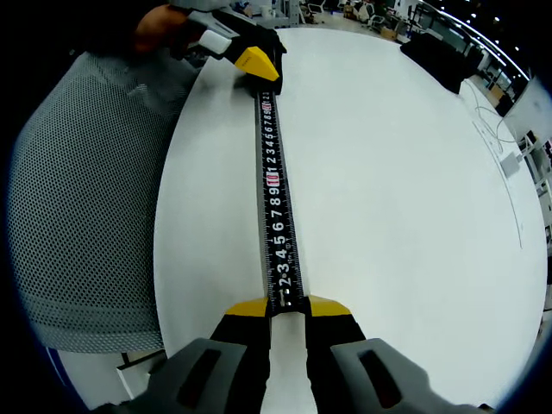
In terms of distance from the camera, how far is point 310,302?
96 mm

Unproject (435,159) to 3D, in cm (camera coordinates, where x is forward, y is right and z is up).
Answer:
(16.4, 19.1, 6.6)

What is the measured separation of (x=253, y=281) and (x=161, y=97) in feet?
0.927

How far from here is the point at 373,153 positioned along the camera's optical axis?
166mm

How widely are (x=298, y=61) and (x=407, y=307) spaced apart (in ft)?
1.230

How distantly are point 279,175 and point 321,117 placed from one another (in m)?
0.096

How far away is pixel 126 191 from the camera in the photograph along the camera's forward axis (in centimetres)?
14.2

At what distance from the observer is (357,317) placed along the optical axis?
118 millimetres

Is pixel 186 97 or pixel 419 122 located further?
pixel 186 97

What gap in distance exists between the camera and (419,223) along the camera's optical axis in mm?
139

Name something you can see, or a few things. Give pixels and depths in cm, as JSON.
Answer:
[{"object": "blade", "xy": [276, 215], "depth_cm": 13.5}]

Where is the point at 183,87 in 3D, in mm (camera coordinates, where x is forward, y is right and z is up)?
(231, -175, 218)

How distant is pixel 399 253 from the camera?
0.132 meters

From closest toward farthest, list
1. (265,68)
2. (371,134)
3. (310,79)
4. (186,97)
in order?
(265,68) < (371,134) < (310,79) < (186,97)

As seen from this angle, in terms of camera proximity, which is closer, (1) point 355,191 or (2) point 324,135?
(1) point 355,191

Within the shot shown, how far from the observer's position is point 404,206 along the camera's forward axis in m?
0.146

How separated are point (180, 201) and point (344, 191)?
0.152 m

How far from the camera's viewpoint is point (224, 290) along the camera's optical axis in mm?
129
